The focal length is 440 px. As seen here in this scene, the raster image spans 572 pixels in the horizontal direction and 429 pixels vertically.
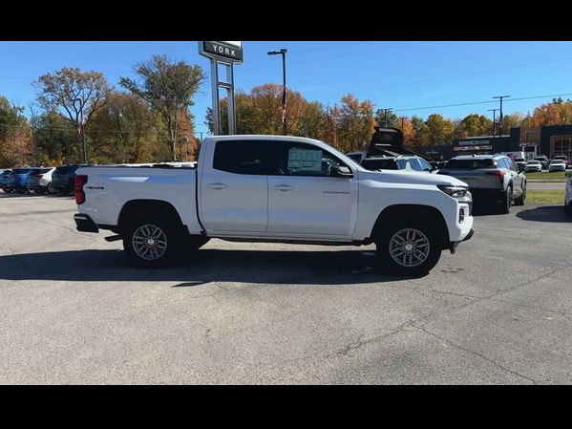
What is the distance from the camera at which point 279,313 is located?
4835 mm

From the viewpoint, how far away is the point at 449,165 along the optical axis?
1327 cm

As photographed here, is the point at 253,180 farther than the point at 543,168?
No

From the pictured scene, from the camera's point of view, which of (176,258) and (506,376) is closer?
(506,376)

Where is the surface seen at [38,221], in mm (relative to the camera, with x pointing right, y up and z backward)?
(-7801, -211, -13864)

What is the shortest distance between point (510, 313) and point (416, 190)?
208 centimetres

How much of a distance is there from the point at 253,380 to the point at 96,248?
674cm

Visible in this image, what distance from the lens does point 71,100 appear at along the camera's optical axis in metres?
63.6

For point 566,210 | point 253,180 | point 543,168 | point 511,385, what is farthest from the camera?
point 543,168

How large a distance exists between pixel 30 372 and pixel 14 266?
467 centimetres

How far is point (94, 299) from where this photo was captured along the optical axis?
5.43 m

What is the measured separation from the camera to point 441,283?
601 cm

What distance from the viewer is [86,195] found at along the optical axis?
7080 millimetres

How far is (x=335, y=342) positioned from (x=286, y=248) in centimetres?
449

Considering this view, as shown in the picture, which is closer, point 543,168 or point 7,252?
point 7,252

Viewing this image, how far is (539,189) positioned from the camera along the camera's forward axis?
72.7 ft

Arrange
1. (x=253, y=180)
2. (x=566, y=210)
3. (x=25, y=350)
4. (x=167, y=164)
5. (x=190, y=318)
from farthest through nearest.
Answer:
(x=566, y=210) → (x=167, y=164) → (x=253, y=180) → (x=190, y=318) → (x=25, y=350)

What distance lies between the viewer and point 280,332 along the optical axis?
4308 mm

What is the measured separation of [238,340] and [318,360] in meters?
0.84

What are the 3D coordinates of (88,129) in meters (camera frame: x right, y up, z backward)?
(-31.43, 13.51, -69.91)

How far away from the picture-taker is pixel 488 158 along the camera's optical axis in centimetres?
1281

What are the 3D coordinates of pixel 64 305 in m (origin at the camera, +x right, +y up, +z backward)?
(-2.63, -1.08, -5.23)

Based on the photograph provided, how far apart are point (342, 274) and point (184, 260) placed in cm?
276
